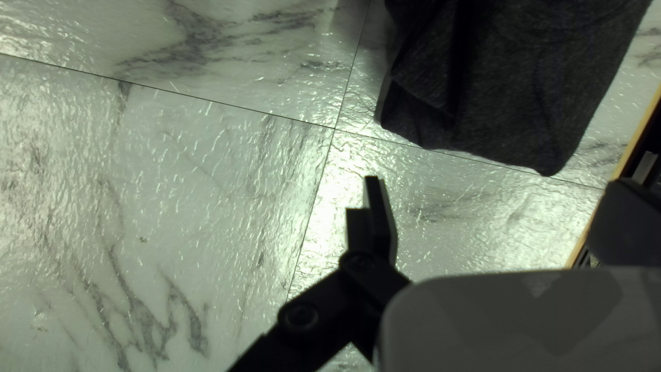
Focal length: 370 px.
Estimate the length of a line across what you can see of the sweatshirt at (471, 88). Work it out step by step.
Real span ≈ 14.7 cm
Endpoints: (386, 88), (608, 88)
Span in the image = 608 - 386 = 222 px
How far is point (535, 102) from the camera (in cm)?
23.1
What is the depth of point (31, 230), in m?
0.218
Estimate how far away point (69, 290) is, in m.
0.239
